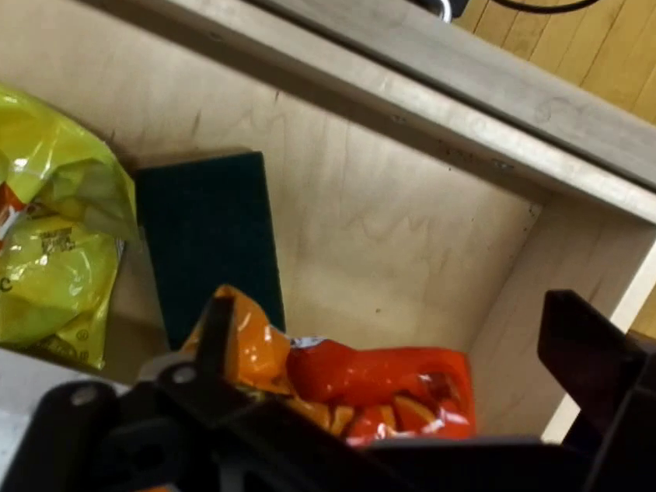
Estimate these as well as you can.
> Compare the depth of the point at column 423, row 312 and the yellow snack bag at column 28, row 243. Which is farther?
The point at column 423, row 312 is farther.
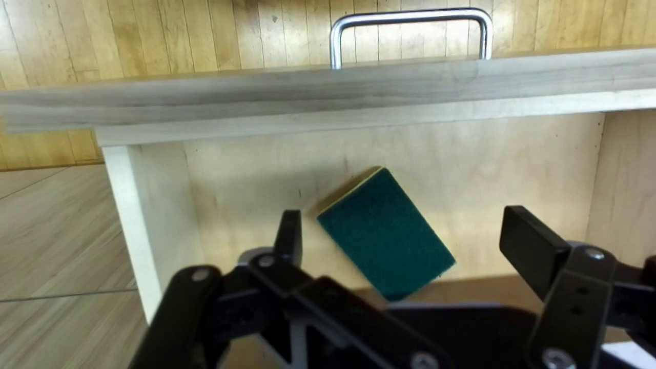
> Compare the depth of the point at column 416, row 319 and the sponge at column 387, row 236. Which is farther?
The sponge at column 387, row 236 is farther.
